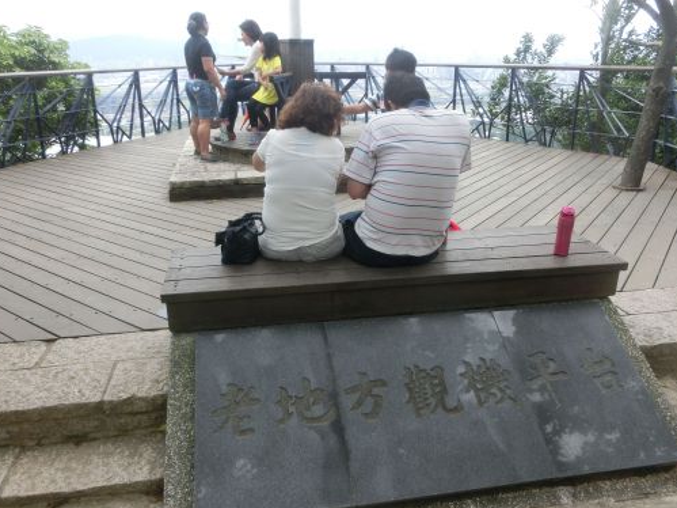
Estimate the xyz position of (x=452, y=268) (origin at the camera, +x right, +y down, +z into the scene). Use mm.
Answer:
(471, 59, 2253)

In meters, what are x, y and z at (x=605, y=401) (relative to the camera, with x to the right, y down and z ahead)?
(1.02, 0.56, 2.10)

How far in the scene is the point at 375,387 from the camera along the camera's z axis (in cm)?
204

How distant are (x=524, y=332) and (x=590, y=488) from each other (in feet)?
2.00

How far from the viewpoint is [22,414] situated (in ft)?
6.42

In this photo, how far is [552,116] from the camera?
775 centimetres

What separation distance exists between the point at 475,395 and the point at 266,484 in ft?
2.75

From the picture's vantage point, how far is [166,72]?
8.25 m

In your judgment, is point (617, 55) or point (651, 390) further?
point (617, 55)

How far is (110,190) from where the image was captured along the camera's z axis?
4810 mm

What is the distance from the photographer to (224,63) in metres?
6.08

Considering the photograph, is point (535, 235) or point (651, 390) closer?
point (651, 390)

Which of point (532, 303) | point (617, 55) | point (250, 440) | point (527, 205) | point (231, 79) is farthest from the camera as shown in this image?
point (617, 55)

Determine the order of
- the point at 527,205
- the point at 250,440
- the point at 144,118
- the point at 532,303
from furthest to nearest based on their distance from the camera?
the point at 144,118 → the point at 527,205 → the point at 532,303 → the point at 250,440

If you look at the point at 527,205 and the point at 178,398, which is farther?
the point at 527,205

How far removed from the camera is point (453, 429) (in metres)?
1.97

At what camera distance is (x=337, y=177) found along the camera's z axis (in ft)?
7.12

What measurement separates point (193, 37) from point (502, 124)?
4367 millimetres

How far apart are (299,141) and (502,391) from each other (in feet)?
4.07

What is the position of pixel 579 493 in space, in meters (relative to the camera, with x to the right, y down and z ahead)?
(0.83, 0.83, 1.90)

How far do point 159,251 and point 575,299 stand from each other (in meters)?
2.38

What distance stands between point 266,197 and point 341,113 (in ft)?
1.48

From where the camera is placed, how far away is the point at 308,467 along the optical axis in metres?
1.83
